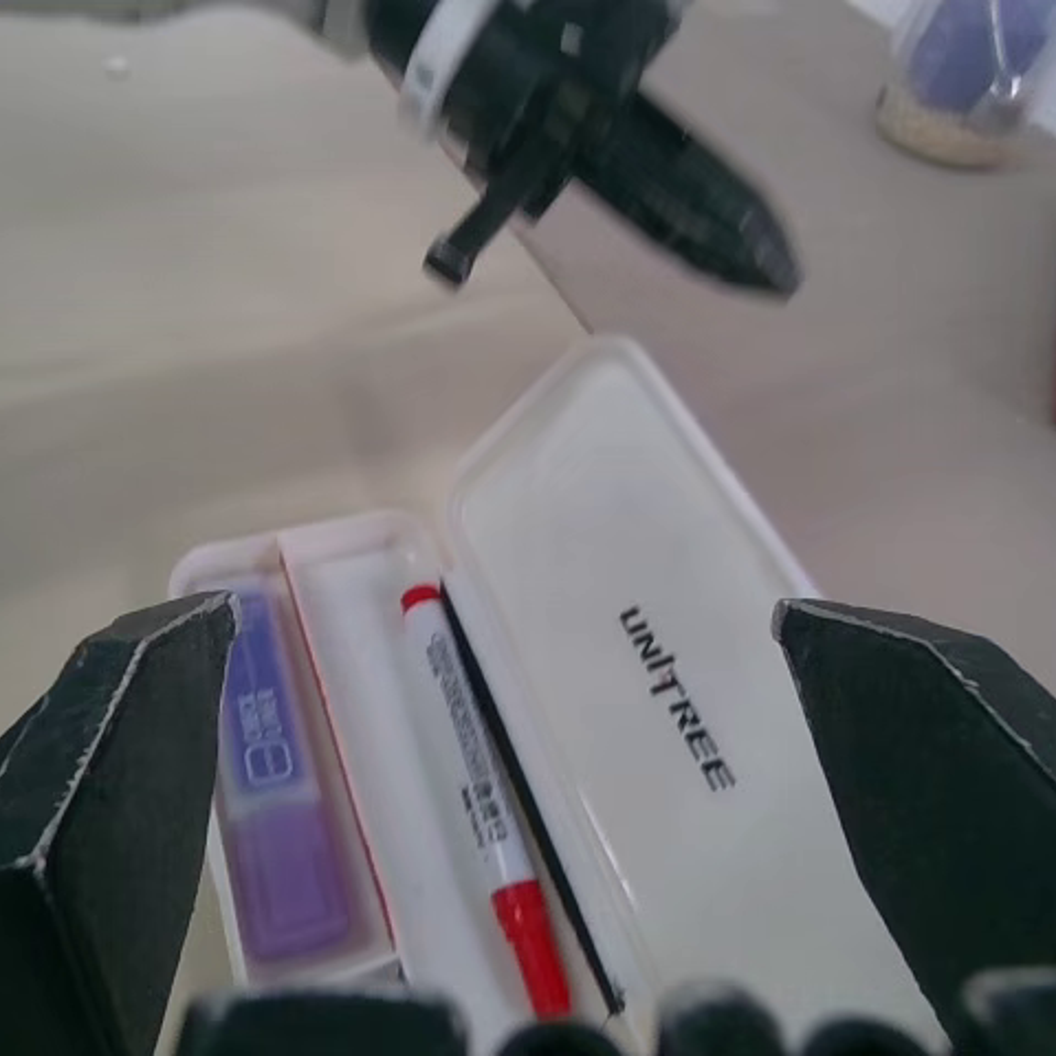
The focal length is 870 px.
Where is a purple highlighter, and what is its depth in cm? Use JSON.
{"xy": [284, 859], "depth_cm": 22.1}
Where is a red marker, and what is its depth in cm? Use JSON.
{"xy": [520, 903], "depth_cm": 22.3}
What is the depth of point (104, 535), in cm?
29.5
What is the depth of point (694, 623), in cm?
22.1
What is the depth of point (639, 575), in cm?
23.6
